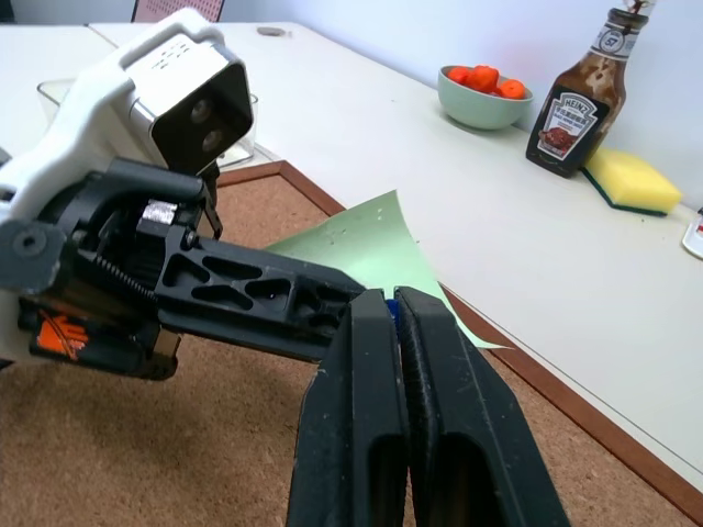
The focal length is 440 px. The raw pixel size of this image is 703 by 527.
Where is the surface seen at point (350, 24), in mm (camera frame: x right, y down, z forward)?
(11, -449, 805)

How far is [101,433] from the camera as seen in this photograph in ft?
0.586

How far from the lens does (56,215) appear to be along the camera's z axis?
0.387ft

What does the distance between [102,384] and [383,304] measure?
16.9 cm

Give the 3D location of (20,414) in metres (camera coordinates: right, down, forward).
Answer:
(-0.137, 0.064, 0.179)

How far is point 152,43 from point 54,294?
0.306 ft

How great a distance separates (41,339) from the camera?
113mm

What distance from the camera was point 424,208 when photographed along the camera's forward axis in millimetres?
397

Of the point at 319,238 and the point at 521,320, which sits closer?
the point at 319,238

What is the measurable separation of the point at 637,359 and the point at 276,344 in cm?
28.1

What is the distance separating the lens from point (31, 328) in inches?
4.55

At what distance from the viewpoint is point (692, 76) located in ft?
1.631

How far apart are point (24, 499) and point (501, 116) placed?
0.591 m

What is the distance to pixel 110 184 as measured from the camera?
0.120 metres

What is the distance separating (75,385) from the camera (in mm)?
192

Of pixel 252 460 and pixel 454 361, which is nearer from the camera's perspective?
pixel 454 361

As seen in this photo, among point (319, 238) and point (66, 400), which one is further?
point (66, 400)

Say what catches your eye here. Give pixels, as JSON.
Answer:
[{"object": "blue-headed pushpin", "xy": [392, 311]}]
